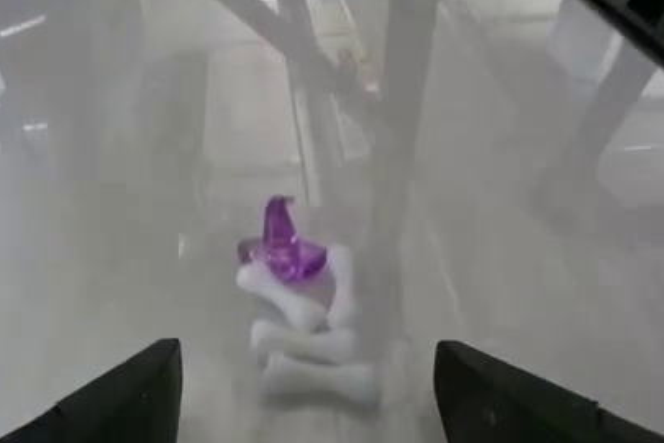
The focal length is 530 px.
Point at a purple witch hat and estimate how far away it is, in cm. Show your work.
Position in the image: (292, 256)
Endpoints: (264, 228), (322, 267)
Apparent size = √((322 − 264)² + (267 − 228)²) = 70 px
True size ≈ 1.9 cm
Distance = focal length × true size / apparent size = 530 × 1.9 / 70 = 14.4 cm
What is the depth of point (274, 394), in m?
0.115
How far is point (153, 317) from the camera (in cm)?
13.1
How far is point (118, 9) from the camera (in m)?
0.266
